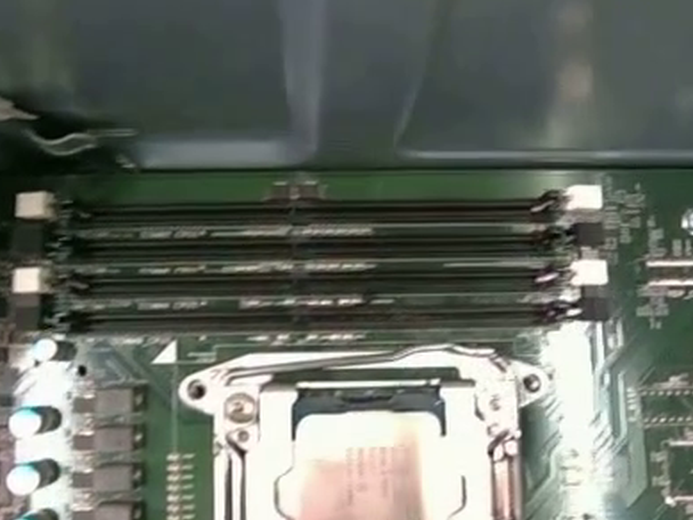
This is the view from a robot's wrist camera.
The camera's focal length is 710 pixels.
Prompt: What's farther from the viewpoint: the spot at pixel <567, 81> or the flat silver-grey square cpu seen at <364, 476>? Format: JSON
Response: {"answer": "flat silver-grey square cpu seen at <364, 476>"}

Prompt: What depth does the camera see the spot at pixel <549, 339> at (meters)? Format: JSON
Response: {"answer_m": 0.20}

Prompt: How far back from the lens is the spot at pixel <624, 241> (meters)? Format: JSON
Response: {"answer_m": 0.21}

Prompt: Based on this photo, what's the distance between the flat silver-grey square cpu seen at <364, 476> and the spot at pixel <294, 332> (meters)? Format: JSON
Response: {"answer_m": 0.04}

Prompt: Tell me the distance between the spot at pixel <61, 399> and the spot at pixel <47, 9>. Answer in meters. Format: JSON
Response: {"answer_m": 0.11}

Prompt: Tell me the distance between the spot at pixel <624, 241> and the spot at pixel <567, 81>. Answer in meters. Format: JSON
Response: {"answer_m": 0.07}

Prompt: How far does the camera sit from the spot at pixel <61, 399> (meters)? Format: JSON
Response: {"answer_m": 0.19}

